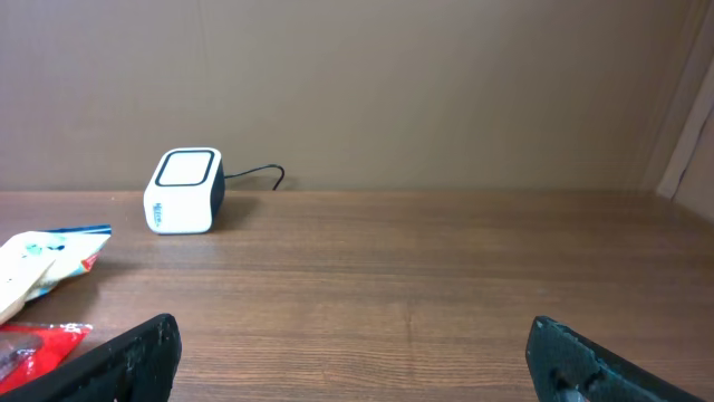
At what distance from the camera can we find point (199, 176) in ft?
1.65

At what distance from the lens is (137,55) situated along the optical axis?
551 mm

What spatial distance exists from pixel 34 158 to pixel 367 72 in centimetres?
59.7

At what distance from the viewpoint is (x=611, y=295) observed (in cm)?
38.1

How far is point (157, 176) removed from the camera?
0.50 meters

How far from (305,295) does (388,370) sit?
123 millimetres

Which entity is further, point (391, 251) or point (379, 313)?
point (391, 251)

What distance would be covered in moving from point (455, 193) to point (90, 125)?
2.045ft

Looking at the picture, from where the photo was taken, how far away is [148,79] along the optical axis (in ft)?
1.86

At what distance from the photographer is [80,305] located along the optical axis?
14.53 inches

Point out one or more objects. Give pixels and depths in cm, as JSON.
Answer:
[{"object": "white scanner", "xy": [183, 191], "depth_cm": 48.1}]

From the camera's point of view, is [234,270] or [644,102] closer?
[234,270]

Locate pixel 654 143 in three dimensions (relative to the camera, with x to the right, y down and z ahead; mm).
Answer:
(505, -95, 602)

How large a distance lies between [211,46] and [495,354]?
550mm

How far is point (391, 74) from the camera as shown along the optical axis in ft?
1.84

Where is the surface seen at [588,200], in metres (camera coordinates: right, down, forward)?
(0.385, 0.001, 0.589)

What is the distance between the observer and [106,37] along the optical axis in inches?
21.25

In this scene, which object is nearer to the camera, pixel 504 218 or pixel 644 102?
pixel 504 218
